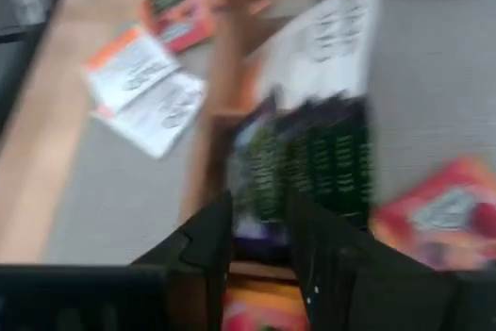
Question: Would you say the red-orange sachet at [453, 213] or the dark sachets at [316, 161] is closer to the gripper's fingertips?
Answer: the dark sachets

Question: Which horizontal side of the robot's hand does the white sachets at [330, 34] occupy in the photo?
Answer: right

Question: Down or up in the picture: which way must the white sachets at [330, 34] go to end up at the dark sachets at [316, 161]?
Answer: down

